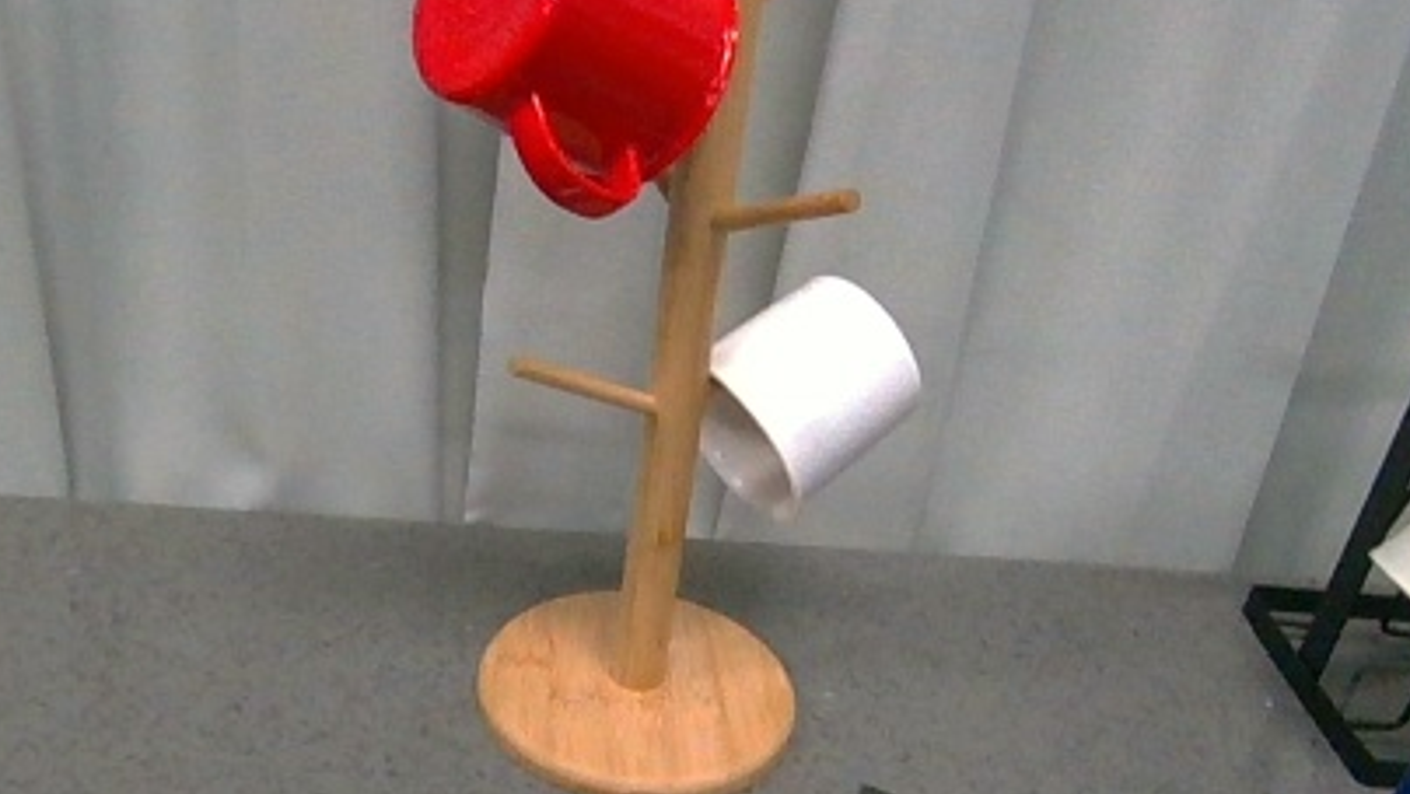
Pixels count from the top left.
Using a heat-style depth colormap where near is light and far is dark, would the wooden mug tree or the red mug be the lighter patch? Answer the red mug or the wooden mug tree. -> the red mug
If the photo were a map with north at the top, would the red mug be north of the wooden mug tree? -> yes
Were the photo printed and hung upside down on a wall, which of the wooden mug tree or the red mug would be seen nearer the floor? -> the red mug
